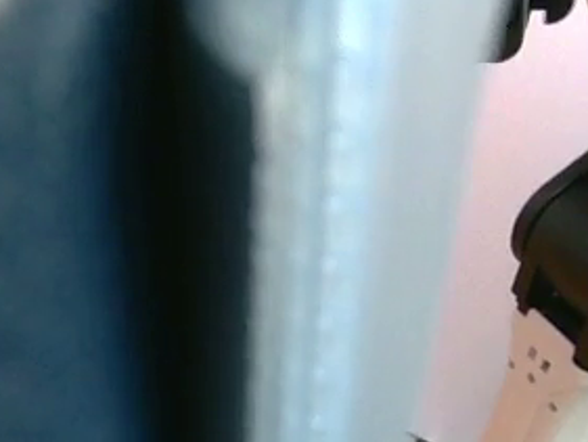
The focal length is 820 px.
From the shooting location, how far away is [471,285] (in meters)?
0.850

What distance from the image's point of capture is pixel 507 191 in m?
0.813

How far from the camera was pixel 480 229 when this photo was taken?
82.9cm

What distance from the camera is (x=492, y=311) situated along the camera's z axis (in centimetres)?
85.6
